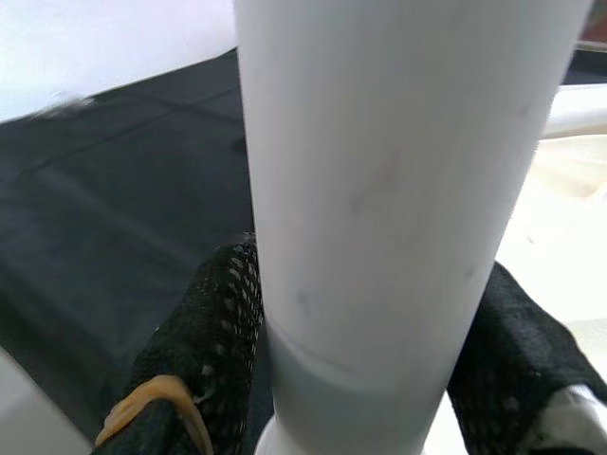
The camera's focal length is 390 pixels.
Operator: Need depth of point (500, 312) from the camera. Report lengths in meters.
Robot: I'd say 0.061 m.
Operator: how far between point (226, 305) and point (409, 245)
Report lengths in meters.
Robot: It's about 0.033 m.
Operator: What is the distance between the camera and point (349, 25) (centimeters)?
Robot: Roughly 4.2 cm.
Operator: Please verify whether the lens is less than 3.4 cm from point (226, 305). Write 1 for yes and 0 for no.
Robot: 0
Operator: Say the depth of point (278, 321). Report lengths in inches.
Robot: Depth: 2.5 in.
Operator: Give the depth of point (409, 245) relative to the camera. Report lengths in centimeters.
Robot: Close to 5.0 cm.
